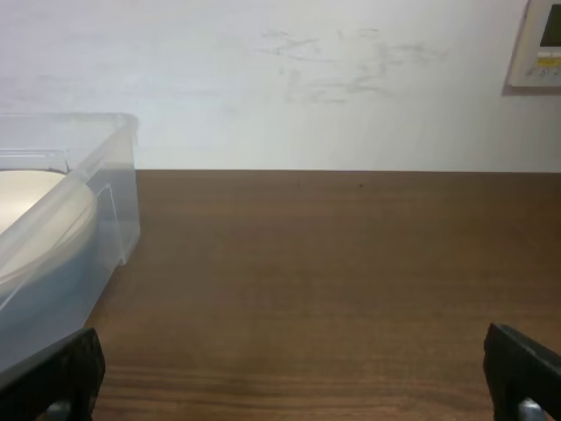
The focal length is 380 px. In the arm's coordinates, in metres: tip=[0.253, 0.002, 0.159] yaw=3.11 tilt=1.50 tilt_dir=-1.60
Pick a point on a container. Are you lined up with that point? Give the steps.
Container: at (55, 222)
Spot straight below the gripper: below the image
Gap right in the image ~ -0.156 m
Gap up in the image ~ 0.152 m
Image right, in the arm's axes = (cos(yaw), sin(yaw)) = (cos(3.11), sin(3.11)) = (-1.000, 0.032)
Image up, in the arm's axes = (-sin(yaw), cos(yaw)) = (-0.032, -1.000)
Move = gap right * image right + gap up * image up = -0.156 * (-1.000, 0.032) + 0.152 * (-0.032, -1.000) = (0.151, -0.157) m
Target = tip + move = (0.253, 0.002) + (0.151, -0.157) = (0.404, -0.155) m
Length of the move = sqrt(0.151**2 + (-0.157)**2) = 0.218 m
Lined up (within 0.02 m)? 0.218 >= 0.02, so no
